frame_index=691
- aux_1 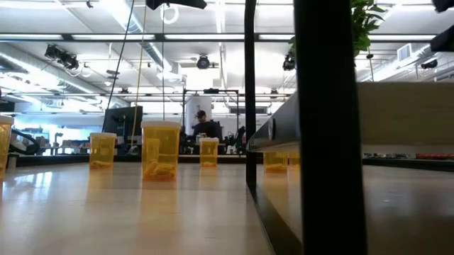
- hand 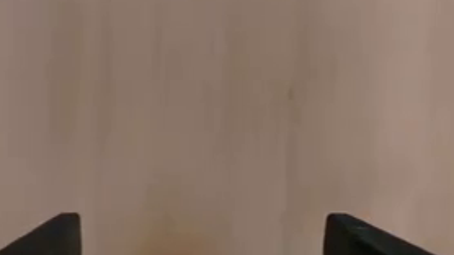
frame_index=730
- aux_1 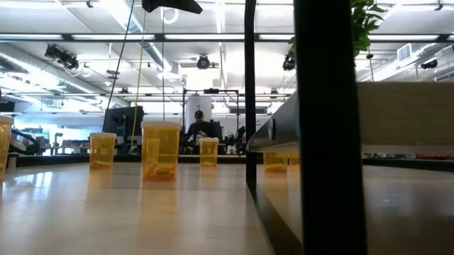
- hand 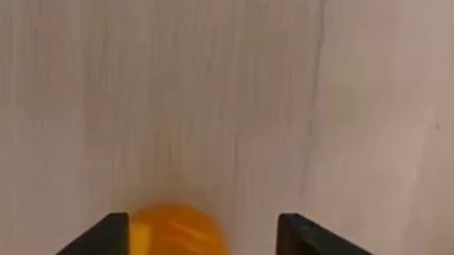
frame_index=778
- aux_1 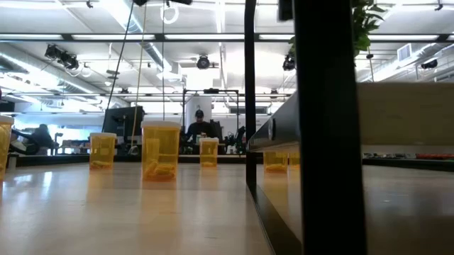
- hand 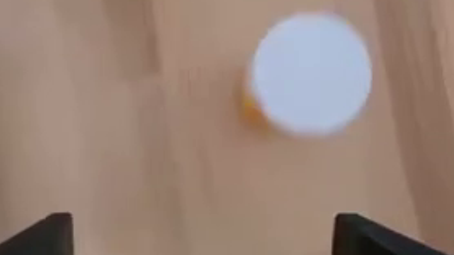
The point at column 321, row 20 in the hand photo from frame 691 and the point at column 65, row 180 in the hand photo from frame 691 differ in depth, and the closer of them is the point at column 65, row 180 in the hand photo from frame 691.
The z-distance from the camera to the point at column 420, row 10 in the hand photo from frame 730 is 0.186 m.
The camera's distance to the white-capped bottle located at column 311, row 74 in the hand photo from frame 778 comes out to 0.200 m.
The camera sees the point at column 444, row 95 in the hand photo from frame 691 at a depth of 0.208 m.
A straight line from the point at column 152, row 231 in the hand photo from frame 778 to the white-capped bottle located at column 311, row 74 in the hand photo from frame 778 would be 0.110 m long.
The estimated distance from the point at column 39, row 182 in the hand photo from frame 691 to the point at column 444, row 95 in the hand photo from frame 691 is 0.150 m.
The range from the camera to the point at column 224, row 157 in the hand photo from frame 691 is 0.162 m.
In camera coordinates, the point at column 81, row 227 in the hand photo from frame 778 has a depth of 0.249 m.
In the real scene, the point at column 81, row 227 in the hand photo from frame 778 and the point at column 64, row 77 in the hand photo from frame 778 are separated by 0.074 m, point to point.
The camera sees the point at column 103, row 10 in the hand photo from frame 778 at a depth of 0.256 m.
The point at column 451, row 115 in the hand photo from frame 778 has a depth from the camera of 0.274 m.
